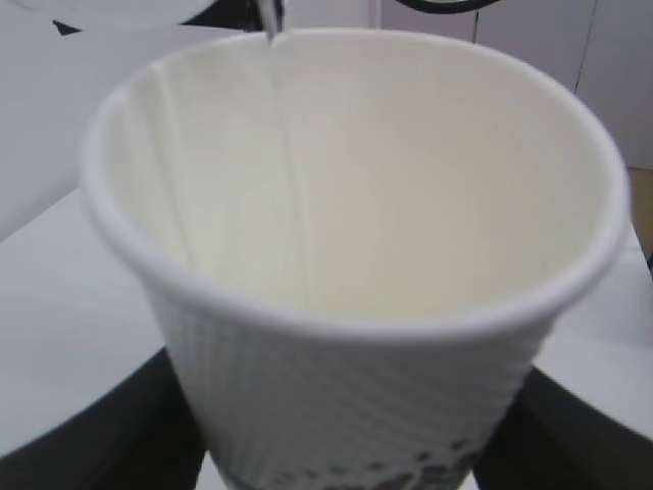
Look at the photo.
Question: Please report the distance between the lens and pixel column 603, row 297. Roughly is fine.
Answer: About 39 centimetres

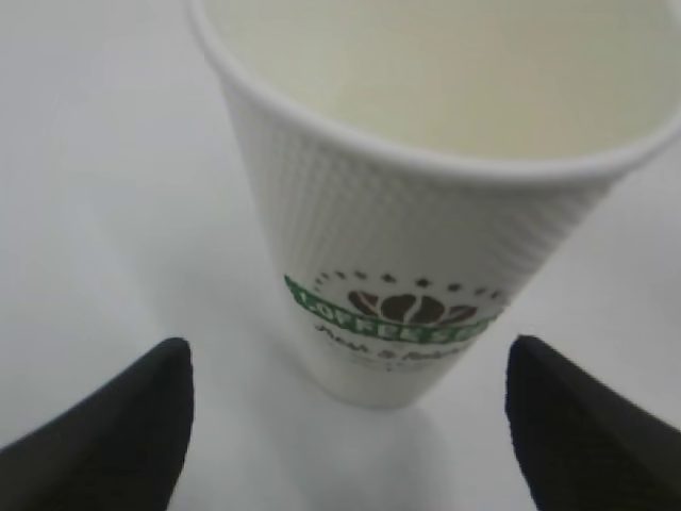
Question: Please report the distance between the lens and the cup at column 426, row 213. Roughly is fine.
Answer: About 7 centimetres

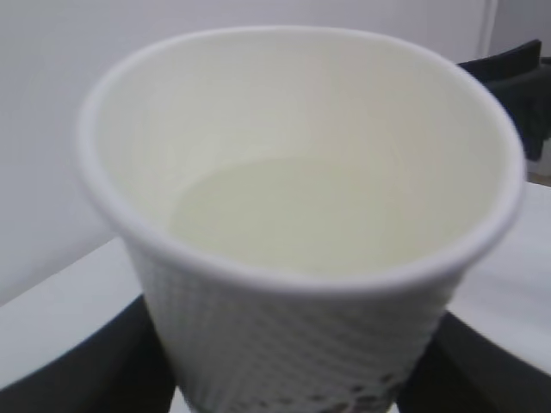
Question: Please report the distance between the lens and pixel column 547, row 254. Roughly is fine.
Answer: About 42 centimetres

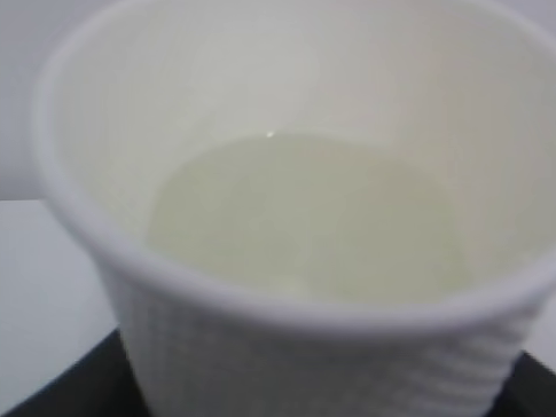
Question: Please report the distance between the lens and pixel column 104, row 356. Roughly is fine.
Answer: About 9 centimetres

